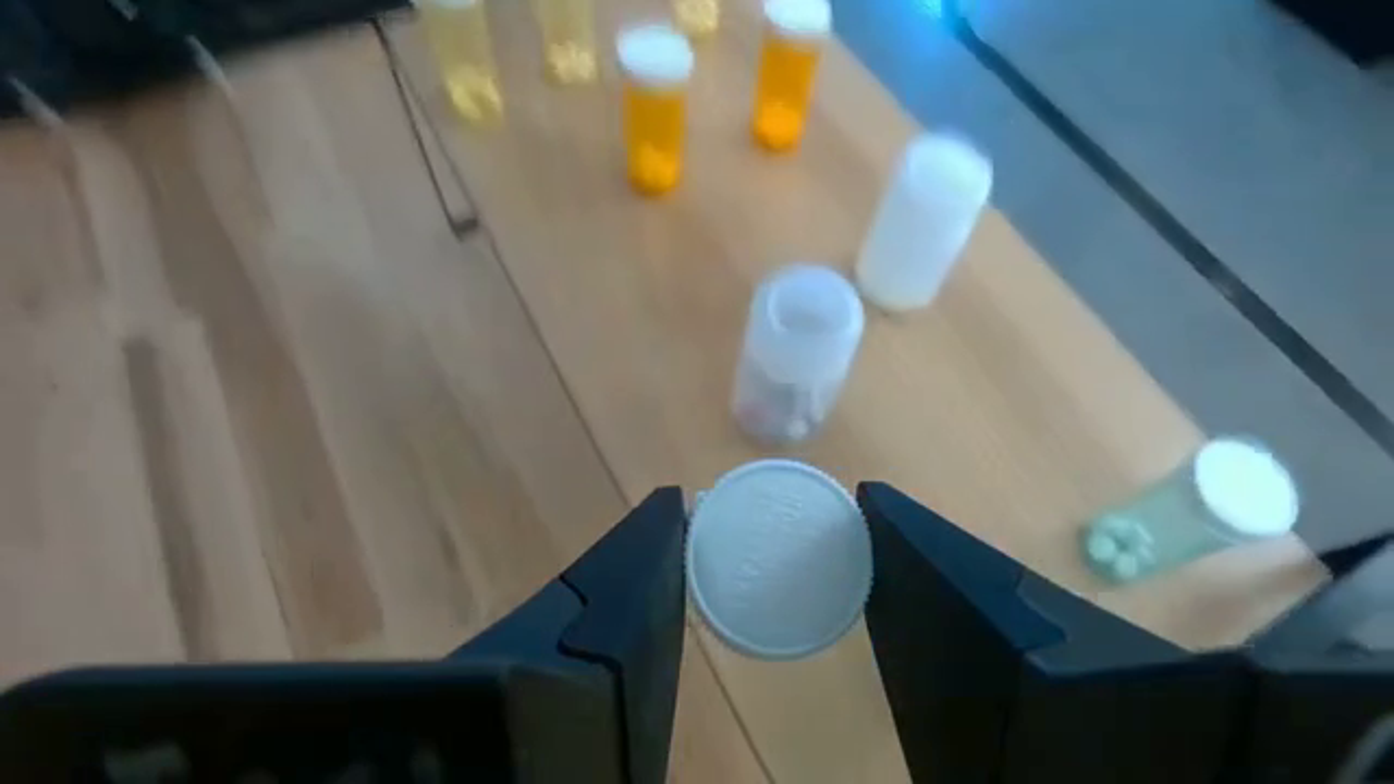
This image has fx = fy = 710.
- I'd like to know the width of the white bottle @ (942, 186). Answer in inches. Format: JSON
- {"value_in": 1.3}
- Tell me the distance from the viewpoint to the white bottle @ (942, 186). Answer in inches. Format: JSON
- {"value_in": 8.9}
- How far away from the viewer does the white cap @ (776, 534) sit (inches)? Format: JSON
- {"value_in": 3.9}
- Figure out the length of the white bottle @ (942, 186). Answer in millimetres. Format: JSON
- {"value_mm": 65}
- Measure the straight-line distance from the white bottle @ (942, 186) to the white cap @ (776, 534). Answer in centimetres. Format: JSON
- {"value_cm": 16.8}
